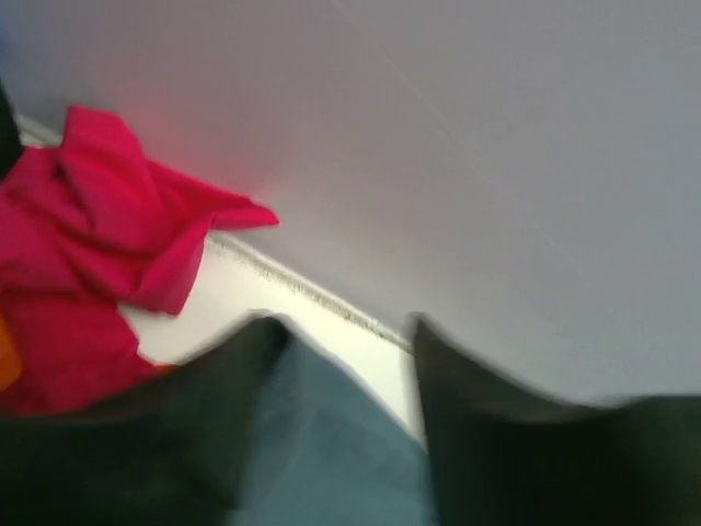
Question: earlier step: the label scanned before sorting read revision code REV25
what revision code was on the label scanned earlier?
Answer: REV25

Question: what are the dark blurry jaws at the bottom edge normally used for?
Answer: gripping and picking things up

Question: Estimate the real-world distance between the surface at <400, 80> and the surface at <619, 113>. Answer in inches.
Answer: 4.8 inches

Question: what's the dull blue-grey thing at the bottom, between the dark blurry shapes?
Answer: it looks like a piece of blue-grey cloth.

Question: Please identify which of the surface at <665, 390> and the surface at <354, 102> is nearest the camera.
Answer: The surface at <354, 102>

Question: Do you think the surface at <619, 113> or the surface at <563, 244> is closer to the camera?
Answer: The surface at <619, 113>

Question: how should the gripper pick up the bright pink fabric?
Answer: gently pinch a raised fold

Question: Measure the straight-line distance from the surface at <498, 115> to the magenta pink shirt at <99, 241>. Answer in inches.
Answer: 9.8 inches

